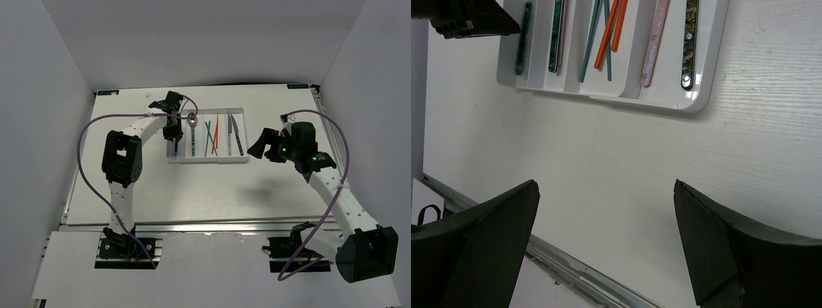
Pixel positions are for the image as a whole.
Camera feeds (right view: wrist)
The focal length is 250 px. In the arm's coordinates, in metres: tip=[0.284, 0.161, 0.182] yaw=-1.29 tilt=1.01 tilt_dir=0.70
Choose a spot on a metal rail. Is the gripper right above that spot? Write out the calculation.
Metal rail: pixel (571, 263)
Going straight down, the gripper lands at: (691, 172)
Offset right in the picture ≈ -0.192 m
Offset up in the picture ≈ -0.153 m
Picture right, in the arm's axes = (cos(yaw), sin(yaw)) = (cos(-1.29), sin(-1.29)) = (0.277, -0.961)
Picture up, in the arm's axes = (-sin(yaw), cos(yaw)) = (0.961, 0.277)
Move = offset right * picture right + offset up * picture up = -0.192 * (0.277, -0.961) + (-0.153) * (0.961, 0.277) = (-0.200, 0.142) m
Goal = tip + move = (0.284, 0.161) + (-0.200, 0.142) = (0.084, 0.303) m
Length of the move = sqrt((-0.200)^2 + 0.142^2) = 0.245 m
Lined up (within 0.02 m)? 0.245 >= 0.02, so no
